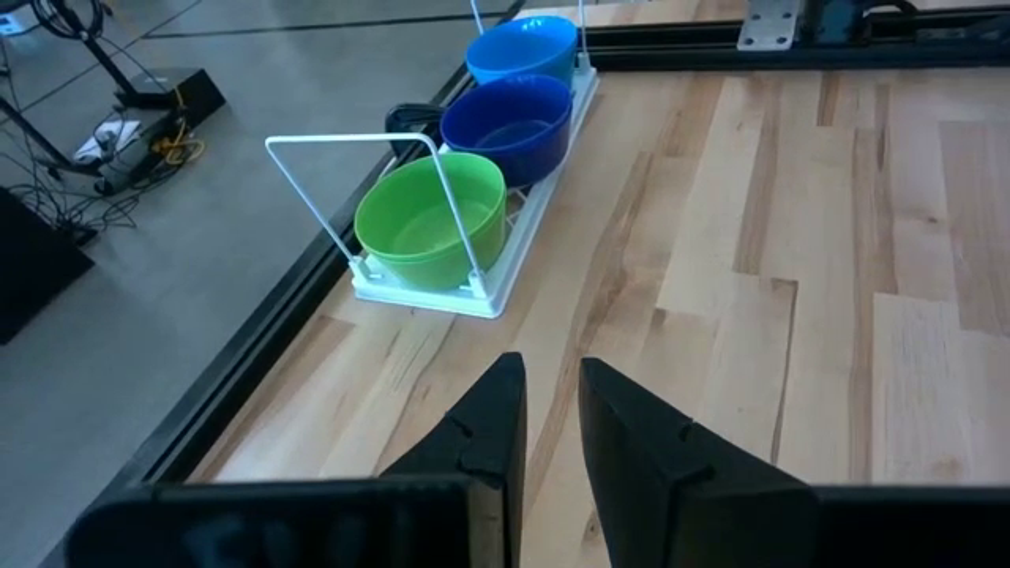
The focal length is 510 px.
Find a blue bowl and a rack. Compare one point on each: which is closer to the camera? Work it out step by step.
Blue bowl: pixel (527, 46), depth ≈ 51.7 cm
Rack: pixel (478, 298), depth ≈ 38.4 cm
Compare the depths: 38.4 < 51.7
Closer: rack
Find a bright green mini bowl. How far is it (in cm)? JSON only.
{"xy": [404, 223], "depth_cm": 45.4}
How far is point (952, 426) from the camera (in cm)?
26.7
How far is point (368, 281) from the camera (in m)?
0.424
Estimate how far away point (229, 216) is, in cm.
220.7
